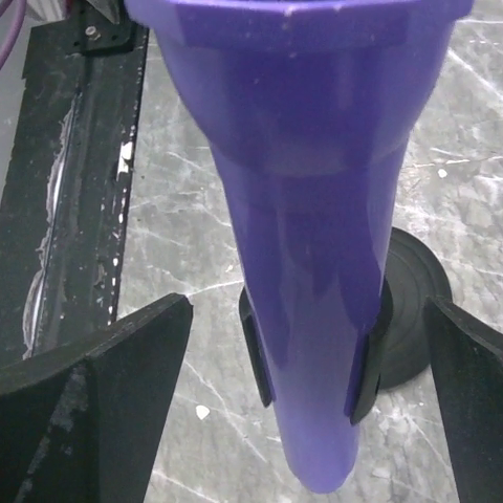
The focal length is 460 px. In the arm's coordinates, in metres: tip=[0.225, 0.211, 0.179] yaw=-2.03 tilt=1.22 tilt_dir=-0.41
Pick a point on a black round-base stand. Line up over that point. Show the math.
Black round-base stand: at (415, 271)
Going straight down, the gripper lands at: (350, 362)
Error right in the image ≈ 0.047 m
Error up in the image ≈ 0.059 m
Image right, in the arm's axes = (cos(yaw), sin(yaw)) = (cos(-2.03), sin(-2.03)) = (-0.443, -0.896)
Image up, in the arm's axes = (-sin(yaw), cos(yaw)) = (0.896, -0.443)
Move = error right × image right + error up × image up = 0.047 × (-0.443, -0.896) + 0.059 × (0.896, -0.443) = (0.032, -0.068) m
New position = tip + move = (0.225, 0.211) + (0.032, -0.068) = (0.257, 0.143) m
Length of the move = √(0.032² + (-0.068)²) = 0.075 m
Lined up to begin with (within 0.02 m)? 0.075 ≥ 0.02, so no
